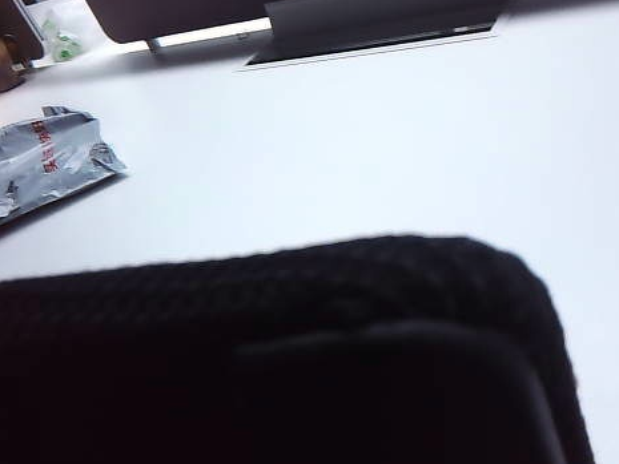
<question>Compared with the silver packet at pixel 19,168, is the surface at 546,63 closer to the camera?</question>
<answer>Yes.</answer>
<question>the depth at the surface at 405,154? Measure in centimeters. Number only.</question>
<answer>55.2</answer>
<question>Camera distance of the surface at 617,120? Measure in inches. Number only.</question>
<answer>18.9</answer>
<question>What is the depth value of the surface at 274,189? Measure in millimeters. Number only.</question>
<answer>586</answer>
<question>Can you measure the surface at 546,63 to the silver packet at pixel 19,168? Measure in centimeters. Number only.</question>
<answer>63.8</answer>
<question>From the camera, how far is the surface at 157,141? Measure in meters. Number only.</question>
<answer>0.791</answer>
